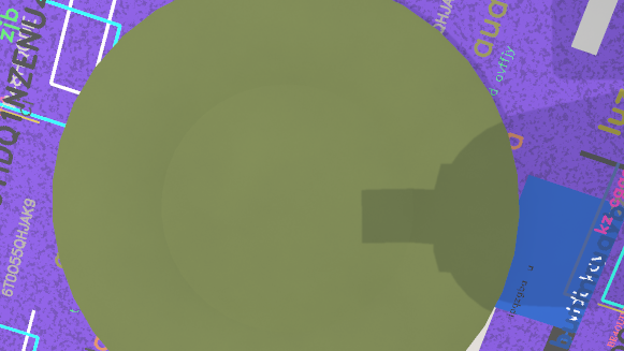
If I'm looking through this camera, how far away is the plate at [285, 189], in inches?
approx. 8.9 in
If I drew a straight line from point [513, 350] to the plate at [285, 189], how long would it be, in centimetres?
approx. 14.4 cm
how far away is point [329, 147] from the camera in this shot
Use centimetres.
approx. 22.3 cm
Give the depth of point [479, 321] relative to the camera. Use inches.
approx. 8.6 in
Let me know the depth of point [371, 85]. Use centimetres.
approx. 21.5 cm
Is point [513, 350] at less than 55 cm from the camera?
yes
